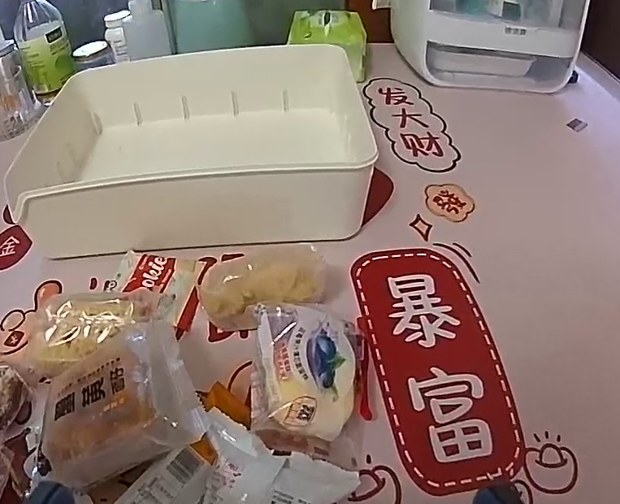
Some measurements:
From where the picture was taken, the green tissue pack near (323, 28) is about 0.621 m away.
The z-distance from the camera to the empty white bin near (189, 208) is 0.387 m.
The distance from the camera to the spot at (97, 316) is 0.336 m.
